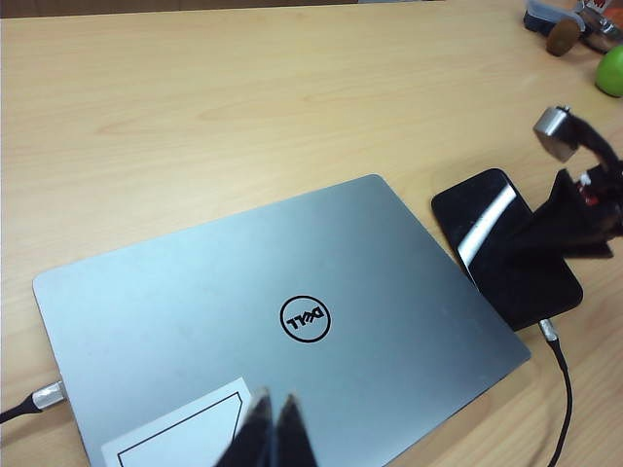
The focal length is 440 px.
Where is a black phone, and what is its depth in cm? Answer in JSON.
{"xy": [501, 248], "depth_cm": 43.9}
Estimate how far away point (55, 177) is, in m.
0.393
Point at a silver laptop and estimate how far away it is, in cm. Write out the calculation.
Location: (293, 311)
Edge pixels: (73, 409), (475, 290)
Span in pixels = √((475 − 73)² + (409 − 290)²) = 419 px
Real span ≈ 32.3 cm
Distance = focal length × real span / span in pixels = 440 × 32.3 / 419 = 33.9 cm
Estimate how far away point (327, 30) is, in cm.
68.6
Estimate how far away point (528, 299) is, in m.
0.405
